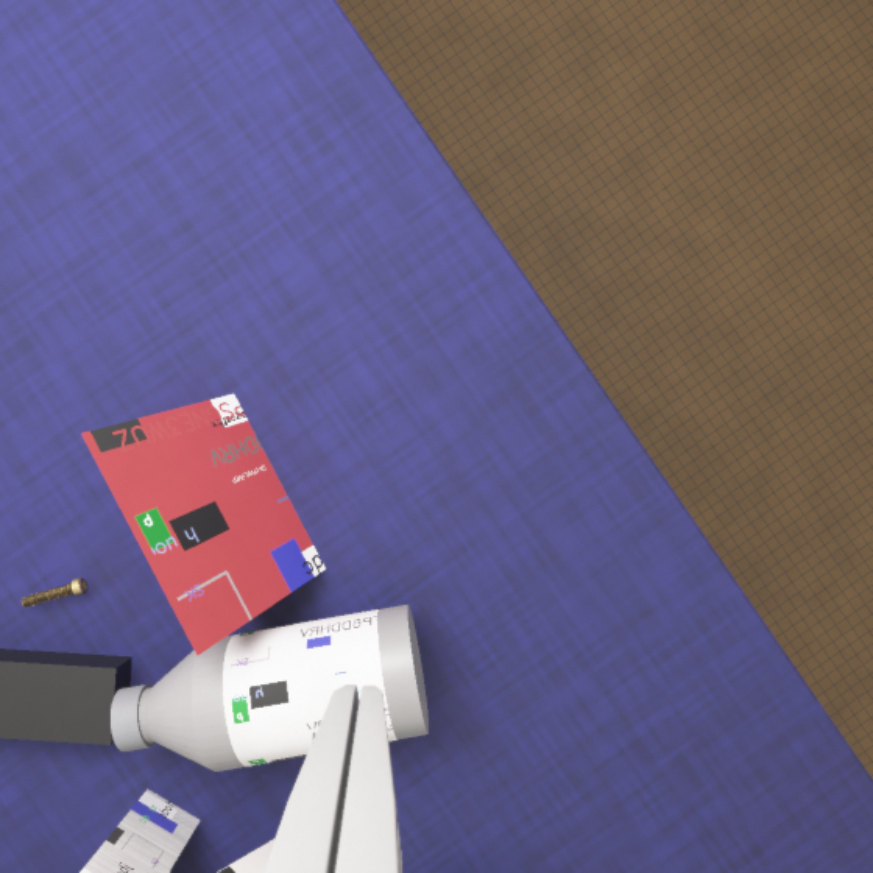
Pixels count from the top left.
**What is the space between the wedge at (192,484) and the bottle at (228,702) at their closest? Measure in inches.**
0.2 inches.

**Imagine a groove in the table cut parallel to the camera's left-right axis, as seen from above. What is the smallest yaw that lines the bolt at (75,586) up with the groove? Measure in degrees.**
16°.

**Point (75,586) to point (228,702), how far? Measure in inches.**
4.6 inches.

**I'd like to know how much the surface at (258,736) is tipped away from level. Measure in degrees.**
19°.

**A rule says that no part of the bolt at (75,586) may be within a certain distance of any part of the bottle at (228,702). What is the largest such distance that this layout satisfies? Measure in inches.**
2.2 inches.

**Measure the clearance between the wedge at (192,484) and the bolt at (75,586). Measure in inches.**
2.7 inches.

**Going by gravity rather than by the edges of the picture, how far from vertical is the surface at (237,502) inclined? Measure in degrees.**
29°.

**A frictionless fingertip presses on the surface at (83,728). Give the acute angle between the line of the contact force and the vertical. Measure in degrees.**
0°.

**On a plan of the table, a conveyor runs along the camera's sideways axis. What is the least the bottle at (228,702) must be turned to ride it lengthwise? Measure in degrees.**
10°.

